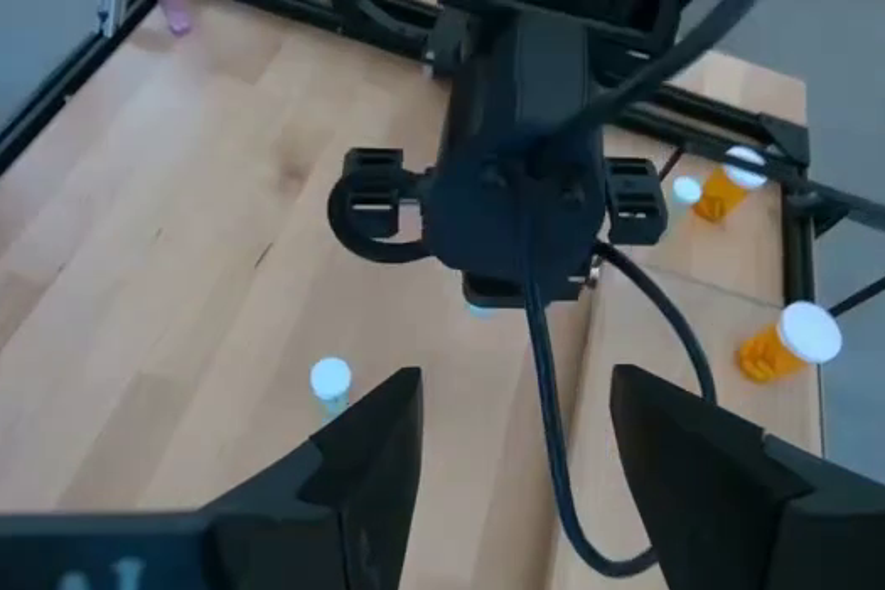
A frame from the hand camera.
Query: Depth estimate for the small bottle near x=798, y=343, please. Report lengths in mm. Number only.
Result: 388
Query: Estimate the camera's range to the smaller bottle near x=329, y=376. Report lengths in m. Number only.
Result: 0.368
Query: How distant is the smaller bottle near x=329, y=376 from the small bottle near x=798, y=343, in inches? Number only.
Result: 13.1
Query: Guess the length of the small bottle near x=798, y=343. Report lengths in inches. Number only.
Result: 3.0
